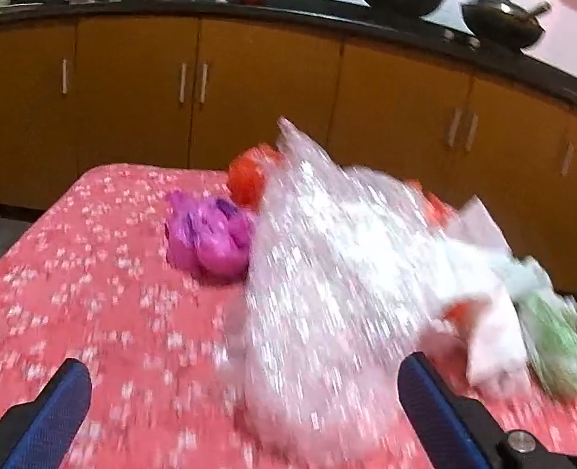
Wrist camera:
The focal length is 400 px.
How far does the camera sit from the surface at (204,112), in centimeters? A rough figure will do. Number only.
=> 107
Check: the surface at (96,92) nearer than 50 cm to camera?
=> No
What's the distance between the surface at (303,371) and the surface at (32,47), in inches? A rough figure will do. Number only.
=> 51
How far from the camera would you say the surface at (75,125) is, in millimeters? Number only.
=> 1088
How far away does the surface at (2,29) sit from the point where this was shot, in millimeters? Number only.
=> 934
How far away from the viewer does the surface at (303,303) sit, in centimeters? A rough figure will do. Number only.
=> 22
